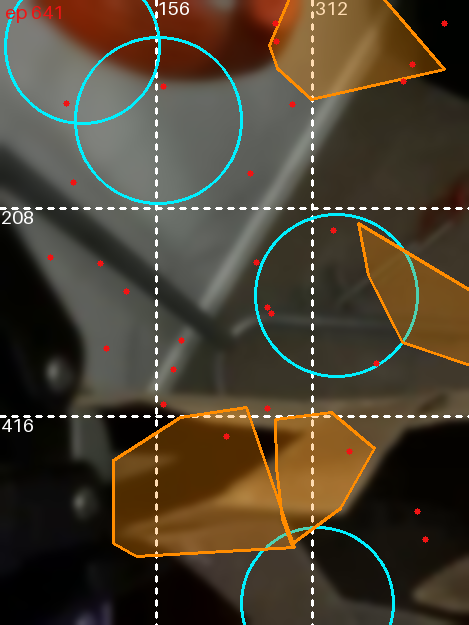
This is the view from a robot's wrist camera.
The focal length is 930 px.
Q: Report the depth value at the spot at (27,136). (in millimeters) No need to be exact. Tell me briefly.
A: The scene depth at the spot at (27,136) is 972 mm.
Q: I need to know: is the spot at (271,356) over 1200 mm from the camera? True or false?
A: True.
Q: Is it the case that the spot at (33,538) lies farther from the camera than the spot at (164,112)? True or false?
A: False.
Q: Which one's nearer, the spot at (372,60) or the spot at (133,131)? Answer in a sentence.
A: Of the spot at (372,60) and the spot at (133,131), the lower depth value goes to the spot at (133,131).
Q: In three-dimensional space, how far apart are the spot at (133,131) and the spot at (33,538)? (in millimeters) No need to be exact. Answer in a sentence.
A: As the crow flies, the spot at (133,131) to the spot at (33,538) is 1091 mm.
